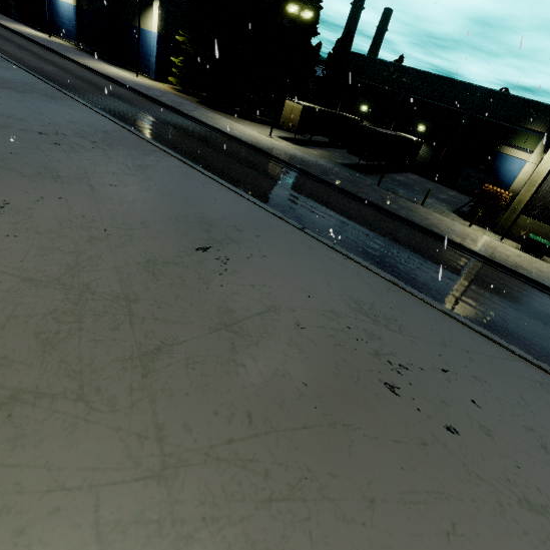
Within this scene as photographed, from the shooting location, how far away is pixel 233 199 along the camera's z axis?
2.07 metres

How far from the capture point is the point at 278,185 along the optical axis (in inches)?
732

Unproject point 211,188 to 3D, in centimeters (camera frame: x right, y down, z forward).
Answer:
(-41, -56, 213)

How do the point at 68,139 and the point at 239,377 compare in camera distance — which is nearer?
the point at 239,377

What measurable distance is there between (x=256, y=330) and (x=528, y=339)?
1362cm

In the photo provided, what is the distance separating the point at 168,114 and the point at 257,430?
31.2m

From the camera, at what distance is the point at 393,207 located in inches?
817

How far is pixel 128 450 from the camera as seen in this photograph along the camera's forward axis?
2.17ft

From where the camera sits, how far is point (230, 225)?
1.72 meters

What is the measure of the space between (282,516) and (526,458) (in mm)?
790

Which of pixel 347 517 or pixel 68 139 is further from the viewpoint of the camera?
pixel 68 139

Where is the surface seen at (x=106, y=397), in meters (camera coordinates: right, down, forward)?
(-0.39, 0.28, 0.75)

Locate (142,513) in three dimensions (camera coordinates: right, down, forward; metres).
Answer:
(-0.24, 0.43, 0.58)

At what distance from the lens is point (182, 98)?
3718 centimetres

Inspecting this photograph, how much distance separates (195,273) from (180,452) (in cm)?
70

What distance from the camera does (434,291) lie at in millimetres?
12283

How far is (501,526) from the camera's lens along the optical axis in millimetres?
723

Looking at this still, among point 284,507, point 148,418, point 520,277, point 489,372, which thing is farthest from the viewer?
point 520,277

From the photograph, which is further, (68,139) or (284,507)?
(68,139)

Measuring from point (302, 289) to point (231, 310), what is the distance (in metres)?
0.37

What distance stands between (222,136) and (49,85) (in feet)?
80.4

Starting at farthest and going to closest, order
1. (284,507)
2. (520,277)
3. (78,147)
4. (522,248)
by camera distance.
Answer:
1. (522,248)
2. (520,277)
3. (78,147)
4. (284,507)

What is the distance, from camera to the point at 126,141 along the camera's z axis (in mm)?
2480
